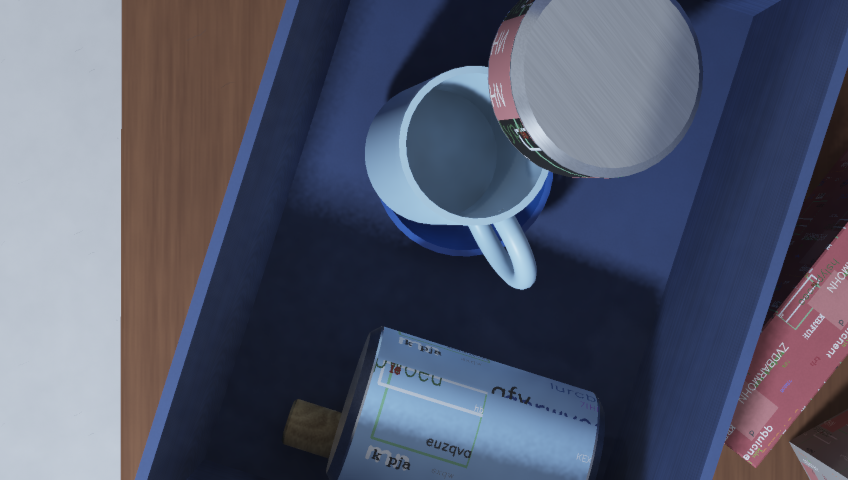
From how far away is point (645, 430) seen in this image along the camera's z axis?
56.8 cm

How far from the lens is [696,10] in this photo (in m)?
0.62

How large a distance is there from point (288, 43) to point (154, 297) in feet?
0.69

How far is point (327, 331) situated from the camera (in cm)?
62.5

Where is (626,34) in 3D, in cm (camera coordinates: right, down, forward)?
(8.1, -8.3, 50.7)

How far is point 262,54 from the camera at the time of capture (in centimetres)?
62.4

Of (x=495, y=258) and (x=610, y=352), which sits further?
(x=610, y=352)

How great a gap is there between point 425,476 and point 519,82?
6.75 inches

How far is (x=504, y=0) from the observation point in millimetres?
621

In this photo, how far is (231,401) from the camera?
0.62 metres

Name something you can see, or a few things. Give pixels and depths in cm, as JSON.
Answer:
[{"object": "mug", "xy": [456, 167], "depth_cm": 60.3}]

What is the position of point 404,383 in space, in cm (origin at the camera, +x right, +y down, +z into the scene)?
(-0.8, 6.1, 53.7)

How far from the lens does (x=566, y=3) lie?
1.636 feet

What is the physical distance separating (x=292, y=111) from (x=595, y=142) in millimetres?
129

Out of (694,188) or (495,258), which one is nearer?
(495,258)

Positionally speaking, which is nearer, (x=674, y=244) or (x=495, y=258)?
(x=495, y=258)

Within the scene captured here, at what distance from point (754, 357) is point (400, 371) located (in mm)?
152

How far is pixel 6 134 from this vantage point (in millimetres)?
1226
